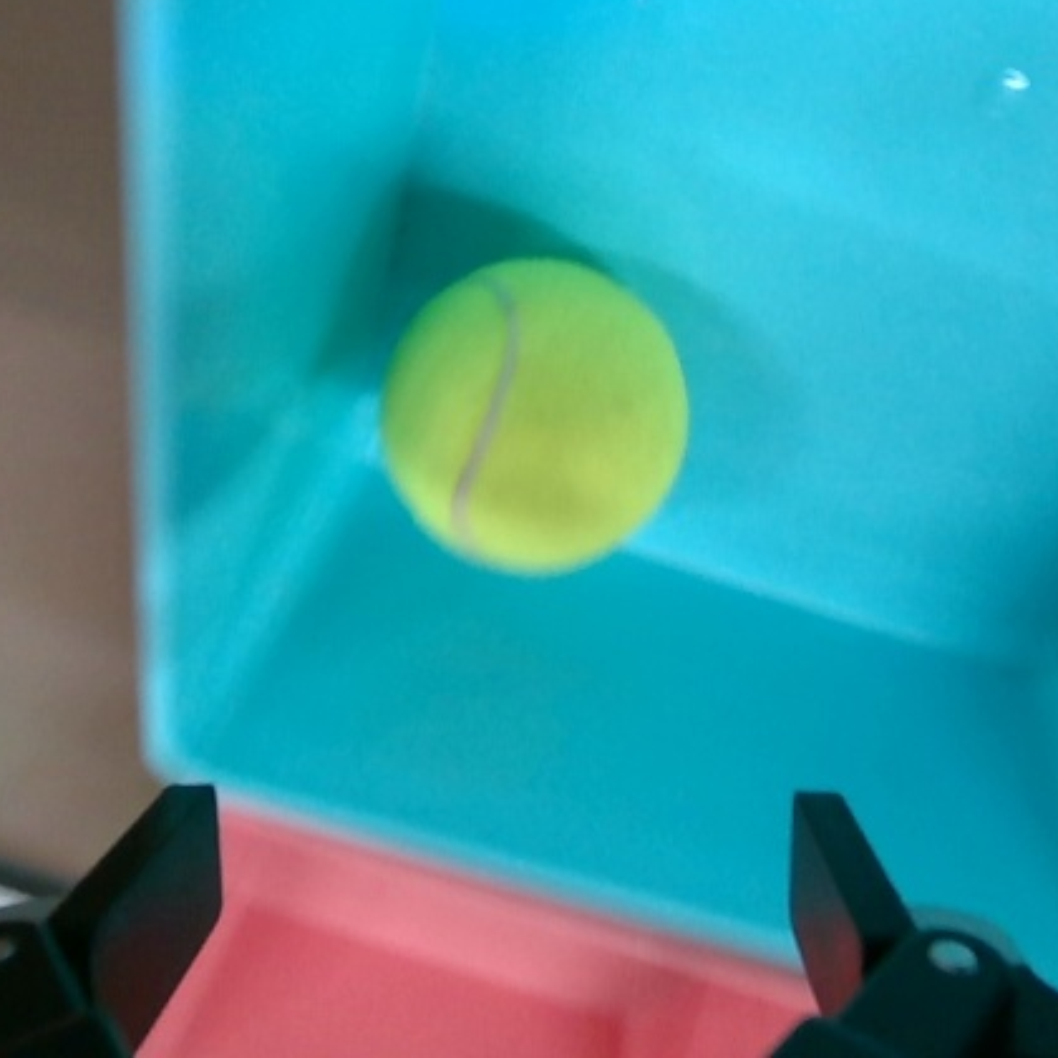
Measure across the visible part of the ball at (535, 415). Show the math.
Real size ≈ 7.5 cm
Edges: (381, 415), (688, 415)
Size in pixels = 688 - 381 = 307 px
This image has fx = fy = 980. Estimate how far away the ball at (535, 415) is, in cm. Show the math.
Distance from the camera = focal length * real size / size in pixels = 980 * 7.5 / 307 = 23.9 cm
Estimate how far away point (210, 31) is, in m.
0.134
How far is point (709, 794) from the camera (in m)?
0.253
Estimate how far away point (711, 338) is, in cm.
25.6
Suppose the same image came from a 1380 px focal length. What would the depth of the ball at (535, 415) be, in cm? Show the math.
Distance from the camera = focal length * real size / size in pixels = 1380 * 7.5 / 307 = 33.7 cm
